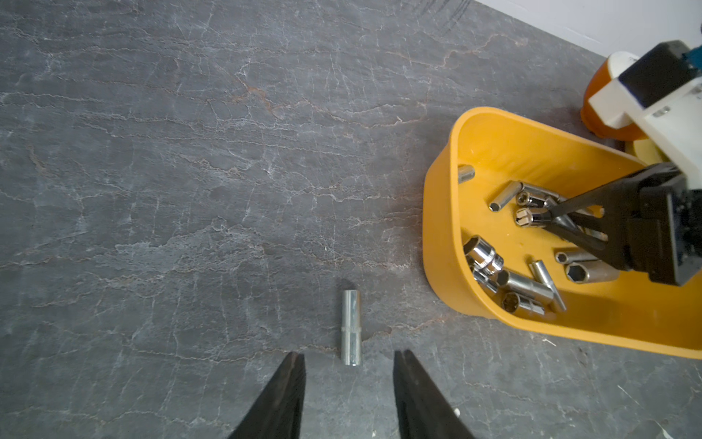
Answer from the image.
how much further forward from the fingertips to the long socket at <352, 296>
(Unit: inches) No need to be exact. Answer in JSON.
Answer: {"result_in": 3}
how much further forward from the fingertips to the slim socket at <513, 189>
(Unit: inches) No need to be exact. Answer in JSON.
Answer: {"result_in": 7}
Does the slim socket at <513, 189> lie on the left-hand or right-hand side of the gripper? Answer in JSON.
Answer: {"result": "right"}
